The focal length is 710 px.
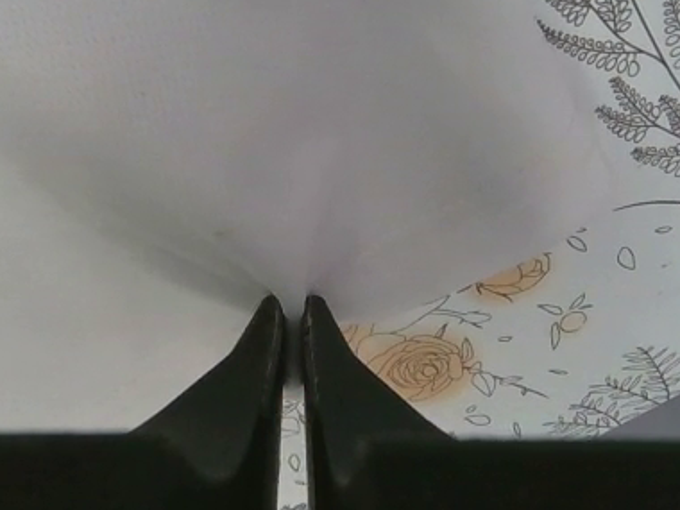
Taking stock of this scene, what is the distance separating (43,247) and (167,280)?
0.03m

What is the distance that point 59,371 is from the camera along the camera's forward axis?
0.569ft

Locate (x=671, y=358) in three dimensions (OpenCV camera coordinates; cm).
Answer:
(9.7, 3.0, 21.4)

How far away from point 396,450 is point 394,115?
0.378 feet

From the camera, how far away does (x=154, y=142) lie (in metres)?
0.14

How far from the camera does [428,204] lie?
15.9 centimetres

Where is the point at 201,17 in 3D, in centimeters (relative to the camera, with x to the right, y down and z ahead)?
(-2.5, -4.3, 12.2)

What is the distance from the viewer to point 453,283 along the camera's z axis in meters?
0.18

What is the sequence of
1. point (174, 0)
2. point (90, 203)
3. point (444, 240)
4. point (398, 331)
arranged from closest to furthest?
point (174, 0), point (90, 203), point (444, 240), point (398, 331)

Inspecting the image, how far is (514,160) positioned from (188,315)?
84mm

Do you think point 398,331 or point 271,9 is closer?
point 271,9

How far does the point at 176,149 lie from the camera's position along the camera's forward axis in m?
0.14

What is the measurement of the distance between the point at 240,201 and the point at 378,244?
3.4 cm

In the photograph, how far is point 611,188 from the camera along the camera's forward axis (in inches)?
6.56

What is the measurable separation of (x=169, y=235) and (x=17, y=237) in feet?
0.10

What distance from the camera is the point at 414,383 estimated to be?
0.20m

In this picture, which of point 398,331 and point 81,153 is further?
point 398,331

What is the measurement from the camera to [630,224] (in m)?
0.17

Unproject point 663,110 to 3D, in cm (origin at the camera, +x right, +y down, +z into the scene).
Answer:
(7.0, -3.2, 15.4)

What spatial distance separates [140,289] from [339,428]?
9.7cm

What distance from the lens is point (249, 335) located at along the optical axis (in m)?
0.11

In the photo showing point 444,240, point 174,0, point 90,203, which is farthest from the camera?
point 444,240

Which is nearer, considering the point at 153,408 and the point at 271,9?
the point at 271,9
